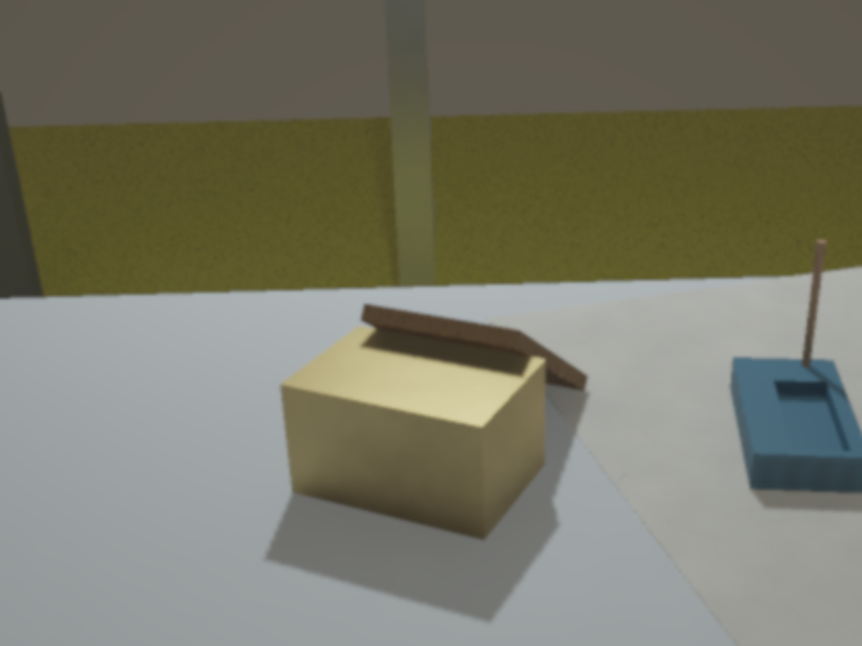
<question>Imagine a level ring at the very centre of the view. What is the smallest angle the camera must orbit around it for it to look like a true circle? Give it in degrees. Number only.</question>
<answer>66</answer>
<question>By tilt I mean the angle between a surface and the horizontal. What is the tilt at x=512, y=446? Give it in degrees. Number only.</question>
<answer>90</answer>
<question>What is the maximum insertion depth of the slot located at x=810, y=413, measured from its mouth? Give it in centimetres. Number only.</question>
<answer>0.8</answer>
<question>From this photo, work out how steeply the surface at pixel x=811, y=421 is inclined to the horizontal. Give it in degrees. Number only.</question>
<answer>0</answer>
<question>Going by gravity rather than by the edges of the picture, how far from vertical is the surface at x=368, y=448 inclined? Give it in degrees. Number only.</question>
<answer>0</answer>
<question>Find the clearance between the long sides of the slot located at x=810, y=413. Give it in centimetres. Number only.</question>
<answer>2.6</answer>
